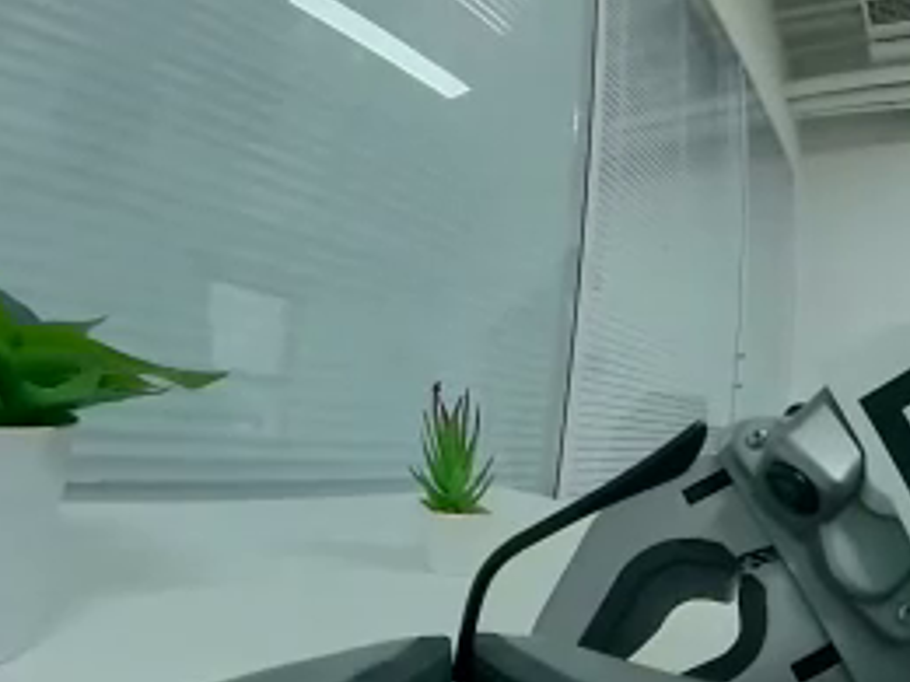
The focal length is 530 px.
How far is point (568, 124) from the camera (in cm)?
89.2
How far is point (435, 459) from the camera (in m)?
0.378
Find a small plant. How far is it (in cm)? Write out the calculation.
Position in the image: (453, 452)
Edge pixels: (446, 511), (466, 390)
Size in pixels = sqrt((466 - 446)**2 + (511 - 390)**2) = 123 px
Actual size ~ 8.9 cm
Distance = focal length * actual size / size in pixels = 530 * 8.9 / 123 = 38.3 cm
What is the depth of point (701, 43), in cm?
144.8
